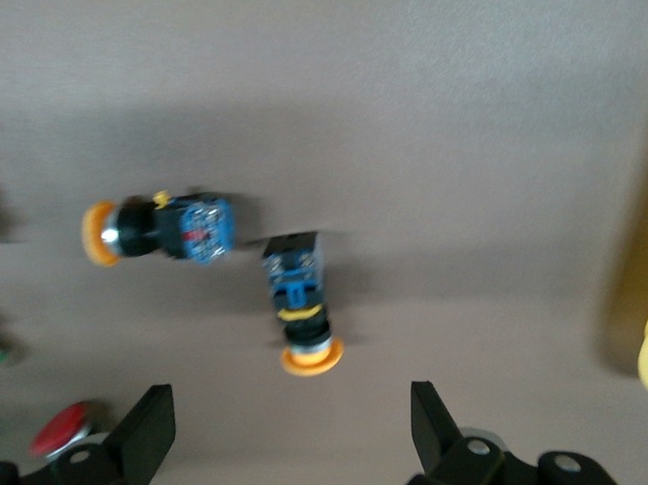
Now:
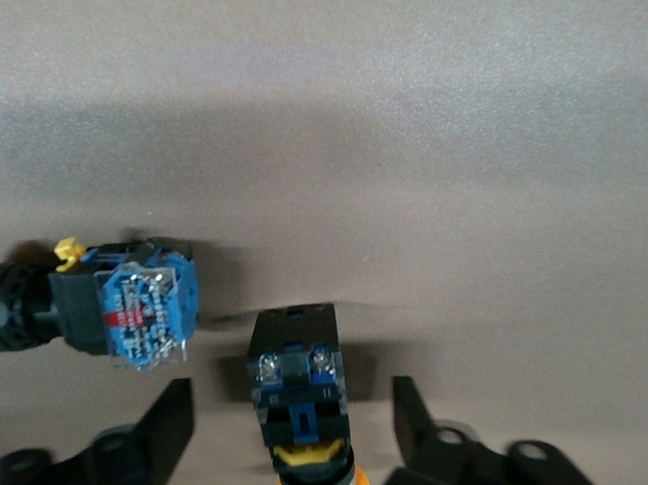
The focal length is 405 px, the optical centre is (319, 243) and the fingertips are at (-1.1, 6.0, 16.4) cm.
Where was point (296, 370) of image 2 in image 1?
[291, 263]
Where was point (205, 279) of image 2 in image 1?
[238, 218]
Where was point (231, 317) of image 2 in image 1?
[254, 242]
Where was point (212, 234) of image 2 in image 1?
[241, 189]
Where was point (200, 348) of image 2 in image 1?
[236, 260]
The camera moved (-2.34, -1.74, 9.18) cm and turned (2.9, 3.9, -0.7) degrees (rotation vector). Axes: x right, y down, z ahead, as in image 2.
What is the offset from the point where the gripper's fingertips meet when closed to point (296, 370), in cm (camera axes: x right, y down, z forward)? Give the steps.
Match in image 1: (291, 263)
Lens distortion: small
With the camera's turn undone = (291, 263) rotated by (-2.9, -3.9, 0.7) degrees = (263, 283)
Disparity in y = 283 - 370 = -87 px
Pixels from centre = 283 - 243 = 40 px
Depth = (focal length * move down - pixels from centre * move ahead) / disparity = (405 * (-1.74) - 40 * 9.18) / (-87) = (-704.7 - 367.2) / (-87) = -1071.9 / (-87) = 12.3 cm
Right of the camera = (x - centre x) * depth / focal length = (296 - 319) * 12.3 / 405 = -0.7 cm
Down from the camera = (y - centre y) * depth / focal length = (370 - 243) * 12.3 / 405 = 3.9 cm
From the fingertips = (right, down, depth) - fingertips = (-0.7, 3.9, 12.3) - (-1.1, 6.0, 16.4) = (0.4, -2.1, -4.1) cm
Would the fingertips close on that exact spot? no
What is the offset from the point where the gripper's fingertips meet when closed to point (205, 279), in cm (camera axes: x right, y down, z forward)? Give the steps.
Match in image 1: (238, 218)
Lens distortion: small
With the camera's turn undone = (238, 218) rotated by (-2.9, -3.9, 0.7) degrees = (209, 237)
Disparity in y = 237 - 279 = -42 px
Pixels from centre = 237 - 243 = -6 px
Depth = (focal length * move down - pixels from centre * move ahead) / disparity = (405 * (-1.74) - (-6) * 9.18) / (-42) = (-704.7 - (-55.08)) / (-42) = -649.62 / (-42) = 15.5 cm
Right of the camera = (x - centre x) * depth / focal length = (205 - 319) * 15.5 / 405 = -4.4 cm
Down from the camera = (y - centre y) * depth / focal length = (279 - 243) * 15.5 / 405 = 1.4 cm
From the fingertips = (right, down, depth) - fingertips = (-4.4, 1.4, 15.5) - (-1.1, 6.0, 16.4) = (-3.3, -4.6, -0.9) cm
Would the fingertips close on that exact spot? no
